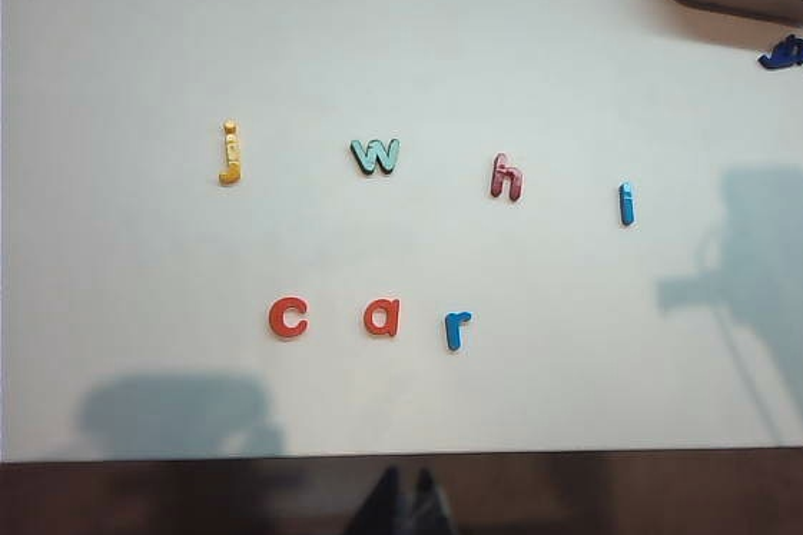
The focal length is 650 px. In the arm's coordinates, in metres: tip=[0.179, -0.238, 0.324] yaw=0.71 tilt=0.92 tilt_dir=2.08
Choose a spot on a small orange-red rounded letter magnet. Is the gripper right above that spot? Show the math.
Small orange-red rounded letter magnet: at (382, 303)
Going straight down, the gripper lands at: (290, 493)
Error right in the picture ~ 0.031 m
Error up in the picture ~ 0.112 m
Picture right, in the arm's axes = (cos(yaw), sin(yaw)) = (cos(0.71), sin(0.71)) = (0.758, 0.652)
Picture up, in the arm's axes = (-sin(yaw), cos(yaw)) = (-0.652, 0.758)
Move = error right * picture right + error up * picture up = 0.031 * (0.758, 0.652) + 0.112 * (-0.652, 0.758) = (-0.050, 0.105) m
Target = tip + move = (0.179, -0.238) + (-0.050, 0.105) = (0.129, -0.133) m
Distance to move = sqrt((-0.050)**2 + 0.105**2) = 0.116 m
Lined up (within 0.02 m)? 0.116 >= 0.02, so no
